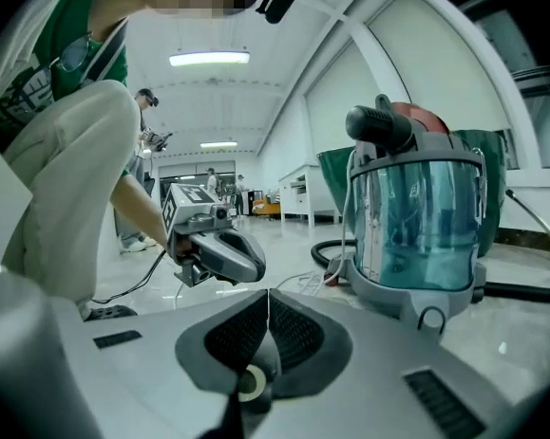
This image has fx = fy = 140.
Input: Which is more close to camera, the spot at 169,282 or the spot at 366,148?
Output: The spot at 366,148.
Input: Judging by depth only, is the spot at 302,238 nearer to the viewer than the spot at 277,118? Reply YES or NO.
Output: YES.
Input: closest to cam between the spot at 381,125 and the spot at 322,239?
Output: The spot at 381,125.
